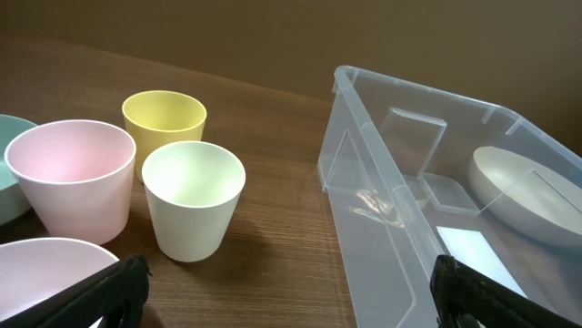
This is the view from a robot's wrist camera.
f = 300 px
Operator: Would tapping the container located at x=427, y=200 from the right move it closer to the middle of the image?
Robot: yes
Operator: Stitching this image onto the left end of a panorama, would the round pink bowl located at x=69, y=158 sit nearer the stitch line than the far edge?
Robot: no
